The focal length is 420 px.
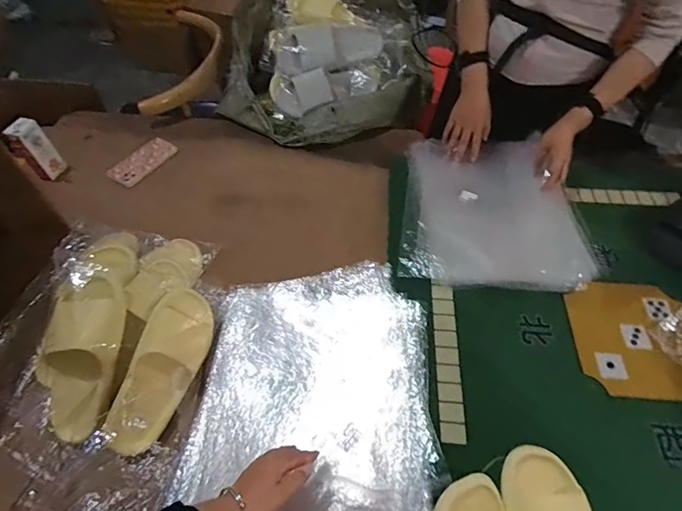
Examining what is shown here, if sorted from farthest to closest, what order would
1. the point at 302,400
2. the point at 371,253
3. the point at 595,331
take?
the point at 371,253, the point at 595,331, the point at 302,400

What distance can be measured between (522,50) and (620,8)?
173 mm

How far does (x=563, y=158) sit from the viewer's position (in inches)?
33.95

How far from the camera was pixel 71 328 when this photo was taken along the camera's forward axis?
60.9 centimetres

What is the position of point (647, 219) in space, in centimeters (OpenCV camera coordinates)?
(66.7, -7.8, 90.9)

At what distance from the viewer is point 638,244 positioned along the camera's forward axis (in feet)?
2.90

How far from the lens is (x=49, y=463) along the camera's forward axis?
0.64 metres

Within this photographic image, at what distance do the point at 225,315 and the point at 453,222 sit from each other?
475mm

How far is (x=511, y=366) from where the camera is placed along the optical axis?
71.8cm

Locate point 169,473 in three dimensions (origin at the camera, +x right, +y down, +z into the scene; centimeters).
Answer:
(-25.0, 31.7, 60.8)

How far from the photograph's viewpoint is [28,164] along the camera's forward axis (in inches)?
34.57

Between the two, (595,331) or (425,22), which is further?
(425,22)

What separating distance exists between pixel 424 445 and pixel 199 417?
34.2 centimetres

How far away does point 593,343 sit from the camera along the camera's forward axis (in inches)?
28.39

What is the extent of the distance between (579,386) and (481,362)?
0.16 metres

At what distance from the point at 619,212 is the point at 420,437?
719 millimetres

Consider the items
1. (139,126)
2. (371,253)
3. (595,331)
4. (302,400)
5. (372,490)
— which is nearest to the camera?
(372,490)

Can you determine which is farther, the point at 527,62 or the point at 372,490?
the point at 527,62

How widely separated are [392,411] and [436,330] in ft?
0.57

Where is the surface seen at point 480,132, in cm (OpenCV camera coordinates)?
(31.3, -27.6, 93.7)

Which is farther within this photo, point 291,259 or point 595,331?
point 291,259

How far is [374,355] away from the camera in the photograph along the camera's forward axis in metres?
0.68

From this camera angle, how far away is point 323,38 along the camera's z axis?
1032 mm
